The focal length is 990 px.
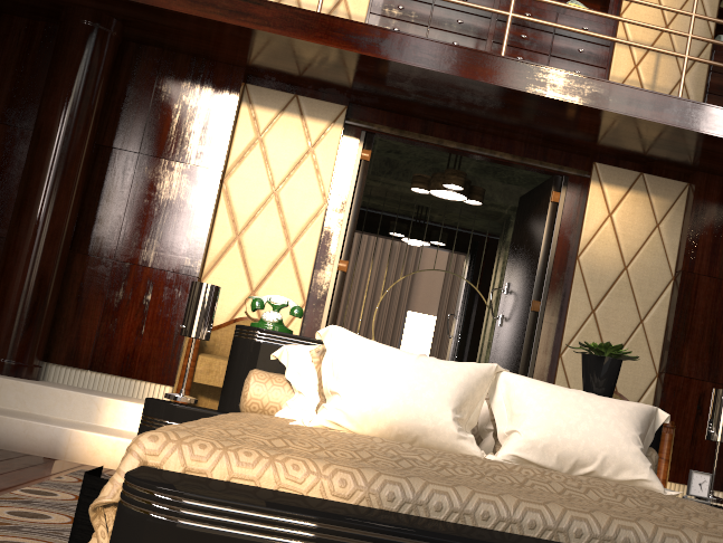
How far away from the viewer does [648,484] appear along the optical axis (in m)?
2.62

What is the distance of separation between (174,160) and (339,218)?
0.98 meters

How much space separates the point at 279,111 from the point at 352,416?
135 inches

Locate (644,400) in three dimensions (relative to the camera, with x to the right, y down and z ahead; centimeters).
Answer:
(165, 75, 567)

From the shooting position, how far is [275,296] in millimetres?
3527

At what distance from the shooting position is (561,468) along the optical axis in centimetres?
264

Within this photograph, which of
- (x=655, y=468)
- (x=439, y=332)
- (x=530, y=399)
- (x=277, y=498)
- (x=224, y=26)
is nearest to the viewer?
(x=277, y=498)

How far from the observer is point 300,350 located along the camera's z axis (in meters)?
3.17

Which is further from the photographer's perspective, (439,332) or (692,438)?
(439,332)

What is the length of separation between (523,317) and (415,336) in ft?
5.61

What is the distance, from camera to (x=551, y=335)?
5.82 metres

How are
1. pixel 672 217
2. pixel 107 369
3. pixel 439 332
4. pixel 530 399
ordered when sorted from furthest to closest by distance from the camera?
1. pixel 439 332
2. pixel 672 217
3. pixel 107 369
4. pixel 530 399

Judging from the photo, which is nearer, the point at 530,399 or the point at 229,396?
the point at 530,399

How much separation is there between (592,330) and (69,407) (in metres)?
2.89

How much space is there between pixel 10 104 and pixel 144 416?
3.07 meters

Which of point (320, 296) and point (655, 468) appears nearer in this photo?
point (655, 468)

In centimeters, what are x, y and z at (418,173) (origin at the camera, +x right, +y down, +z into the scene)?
(39, -66, 671)

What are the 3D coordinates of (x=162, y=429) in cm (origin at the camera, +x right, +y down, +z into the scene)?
(-30, 24, 153)

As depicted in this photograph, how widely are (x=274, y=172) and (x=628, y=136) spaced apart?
2006 millimetres

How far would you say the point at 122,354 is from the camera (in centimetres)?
547

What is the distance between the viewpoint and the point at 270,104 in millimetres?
5766

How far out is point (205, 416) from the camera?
3.10 meters

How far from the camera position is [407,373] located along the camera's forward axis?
2692 mm
